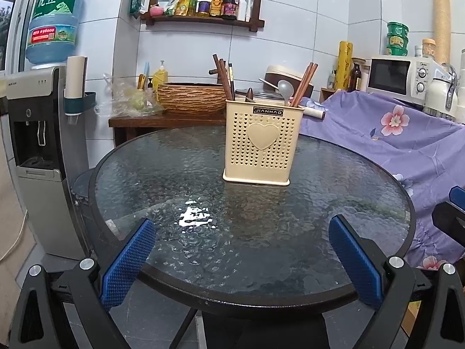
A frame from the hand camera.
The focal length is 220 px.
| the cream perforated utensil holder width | 5.1 inches. |
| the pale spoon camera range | 16.3 inches. |
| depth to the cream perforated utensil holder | 15.4 inches. |
